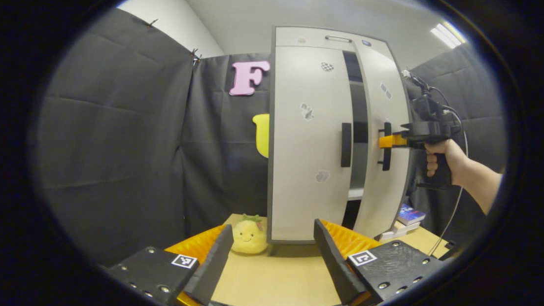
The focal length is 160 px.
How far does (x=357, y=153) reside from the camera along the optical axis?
0.798 meters

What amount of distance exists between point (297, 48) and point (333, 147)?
18.77 inches

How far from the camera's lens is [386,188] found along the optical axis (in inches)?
19.23

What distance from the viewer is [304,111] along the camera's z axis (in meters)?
0.518

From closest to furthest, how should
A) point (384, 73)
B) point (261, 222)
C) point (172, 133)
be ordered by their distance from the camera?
point (384, 73), point (261, 222), point (172, 133)

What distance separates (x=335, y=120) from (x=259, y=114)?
65.5 centimetres

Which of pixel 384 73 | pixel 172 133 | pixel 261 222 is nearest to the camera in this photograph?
pixel 384 73

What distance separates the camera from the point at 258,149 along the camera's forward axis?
1.045m

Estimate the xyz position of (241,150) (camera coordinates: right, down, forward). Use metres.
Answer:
(-0.207, -0.018, 1.062)

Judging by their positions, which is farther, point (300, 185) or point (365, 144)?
point (365, 144)

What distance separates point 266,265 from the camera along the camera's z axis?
517mm

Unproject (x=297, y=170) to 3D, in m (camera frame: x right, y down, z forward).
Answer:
(0.088, 0.070, 0.536)

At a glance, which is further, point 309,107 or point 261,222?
point 261,222

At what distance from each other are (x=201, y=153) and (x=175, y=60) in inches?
36.03

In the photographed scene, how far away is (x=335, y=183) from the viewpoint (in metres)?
0.525

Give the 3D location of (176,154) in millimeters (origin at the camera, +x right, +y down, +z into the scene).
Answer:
(-706, 20, 1017)

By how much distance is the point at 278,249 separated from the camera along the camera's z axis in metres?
0.645

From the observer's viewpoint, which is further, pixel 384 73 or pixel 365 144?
pixel 365 144

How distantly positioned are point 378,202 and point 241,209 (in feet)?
3.028

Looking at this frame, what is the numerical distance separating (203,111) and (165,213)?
876mm

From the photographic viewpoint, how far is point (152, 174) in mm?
759

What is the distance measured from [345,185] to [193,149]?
101.5 centimetres

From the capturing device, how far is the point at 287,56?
51.5 centimetres
